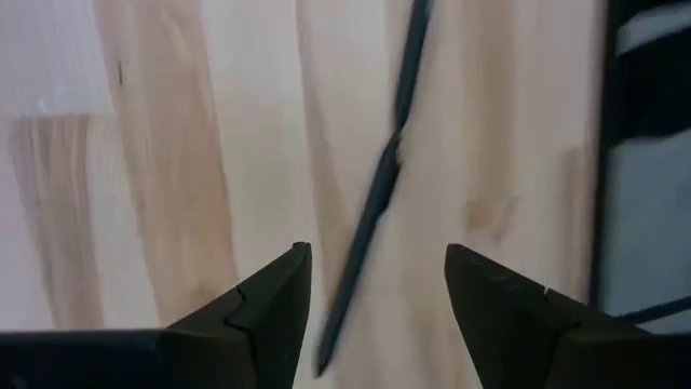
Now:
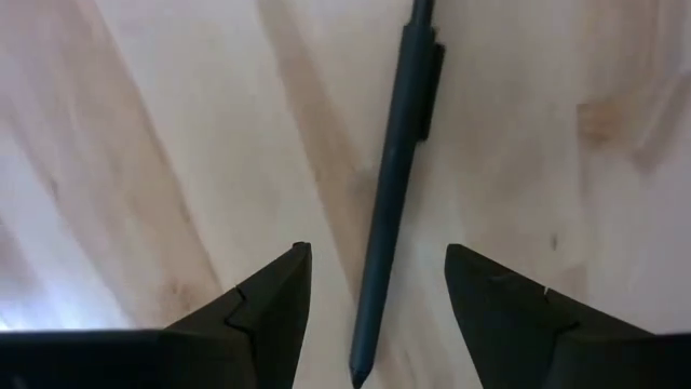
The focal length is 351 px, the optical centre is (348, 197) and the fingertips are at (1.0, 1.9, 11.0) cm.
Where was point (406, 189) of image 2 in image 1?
[371, 240]
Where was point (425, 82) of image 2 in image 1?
[390, 180]
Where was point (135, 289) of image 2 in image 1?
[173, 290]
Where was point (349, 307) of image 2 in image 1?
[323, 314]
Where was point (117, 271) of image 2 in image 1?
[165, 276]
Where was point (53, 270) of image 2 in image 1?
[116, 272]
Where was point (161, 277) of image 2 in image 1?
[195, 282]
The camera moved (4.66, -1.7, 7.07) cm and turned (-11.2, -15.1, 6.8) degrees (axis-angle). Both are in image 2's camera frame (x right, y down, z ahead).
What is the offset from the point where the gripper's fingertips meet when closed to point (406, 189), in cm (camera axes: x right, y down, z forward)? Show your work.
In image 1: (371, 240)
Lens distortion: small
Corrected for the turn = (371, 240) rotated by (11.2, 15.1, -6.8) degrees = (469, 162)
Parallax in x = 469 − 406 = 63 px
Pixels from centre = 469 − 348 = 121 px
Depth = (focal length × move right − pixels from centre × move ahead) ÷ parallax = (351 × 4.66 − 121 × 7.07) ÷ 63 = (1635.66 − 855.47) ÷ 63 = 780.19 ÷ 63 = 12.4 cm
Right of the camera = (x − centre x) × depth ÷ focal length = (406 − 348) × 12.4 ÷ 351 = 2.0 cm
Down from the camera = (y − centre y) × depth ÷ focal length = (189 − 197) × 12.4 ÷ 351 = -0.3 cm
From the fingertips = (right, down, depth) − fingertips = (2.0, -0.3, 12.4) − (1.0, 1.9, 11.0) = (1.0, -2.2, 1.4) cm
Is that point where the fingertips would close? no
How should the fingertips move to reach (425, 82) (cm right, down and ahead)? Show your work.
In image 1: (390, 180)
Lens distortion: small
Corrected for the turn = (390, 180) rotated by (11.2, 15.1, -6.8) degrees = (485, 94)
Parallax in x = 485 − 425 = 60 px
Pixels from centre = 485 − 348 = 137 px
Depth = (focal length × move right − pixels from centre × move ahead) ÷ parallax = (351 × 4.66 − 137 × 7.07) ÷ 60 = (1635.66 − 968.59) ÷ 60 = 667.07 ÷ 60 = 11.1 cm
Right of the camera = (x − centre x) × depth ÷ focal length = (425 − 348) × 11.1 ÷ 351 = 2.4 cm
Down from the camera = (y − centre y) × depth ÷ focal length = (82 − 197) × 11.1 ÷ 351 = -3.6 cm
From the fingertips = (right, down, depth) − fingertips = (2.4, -3.6, 11.1) − (1.0, 1.9, 11.0) = (1.4, -5.5, 0.1) cm
Is that point where the fingertips would close? no
